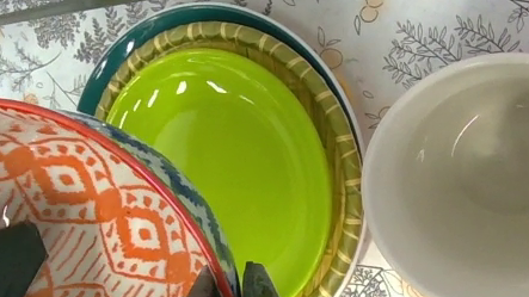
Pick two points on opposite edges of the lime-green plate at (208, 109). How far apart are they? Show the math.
True span ≈ 13.1 cm
Edges: (157, 60), (324, 245)
Apparent span = √((324 - 157)² + (245 - 60)²) = 249 px
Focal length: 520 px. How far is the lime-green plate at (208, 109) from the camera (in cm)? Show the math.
Depth = focal length · true span / apparent span = 520 · 13.1 / 249 = 27.4 cm
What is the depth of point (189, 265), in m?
0.15
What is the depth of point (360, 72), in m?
0.27
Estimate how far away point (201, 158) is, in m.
0.29
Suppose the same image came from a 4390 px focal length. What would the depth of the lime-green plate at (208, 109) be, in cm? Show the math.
Depth = focal length · true span / apparent span = 4390 · 13.1 / 249 = 231.0 cm
